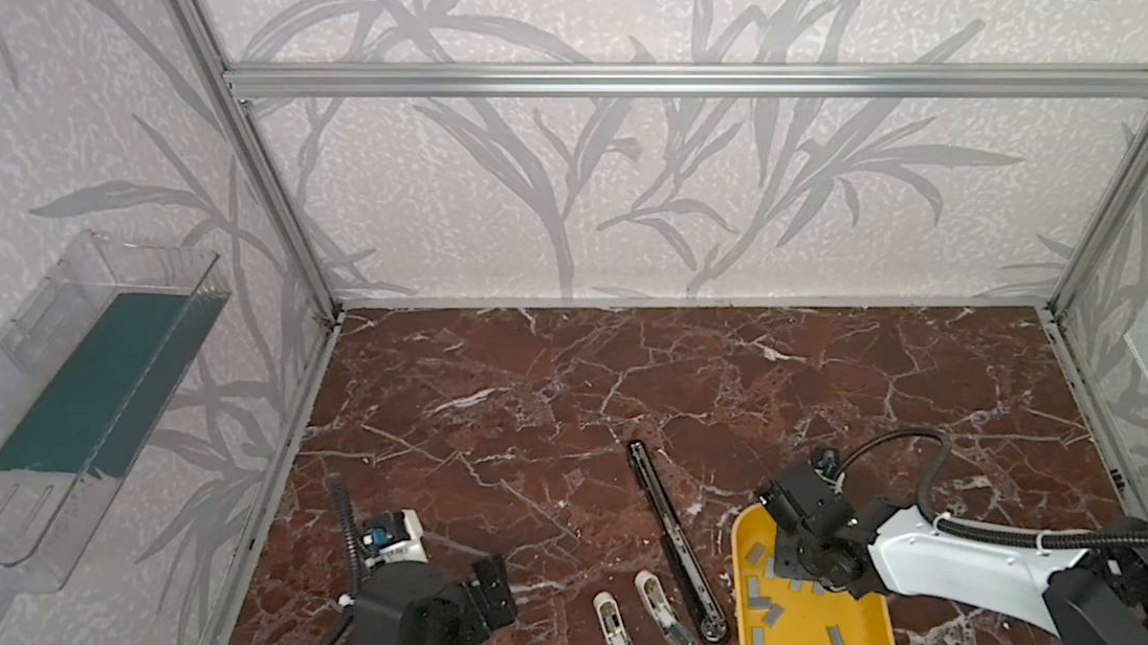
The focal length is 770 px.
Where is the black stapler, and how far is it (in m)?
(688, 574), 0.917 m
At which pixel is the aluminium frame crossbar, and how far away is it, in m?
(240, 80), 0.951 m
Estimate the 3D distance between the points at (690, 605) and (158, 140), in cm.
80.8
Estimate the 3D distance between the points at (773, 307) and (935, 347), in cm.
25.7
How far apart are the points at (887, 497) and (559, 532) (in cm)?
44.8
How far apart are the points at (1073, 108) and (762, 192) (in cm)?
42.2
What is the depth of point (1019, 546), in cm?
54.8
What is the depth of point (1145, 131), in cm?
103.0
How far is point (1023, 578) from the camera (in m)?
0.528
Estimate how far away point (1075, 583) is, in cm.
48.4
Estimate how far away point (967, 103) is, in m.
1.021
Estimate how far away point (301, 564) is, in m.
0.954
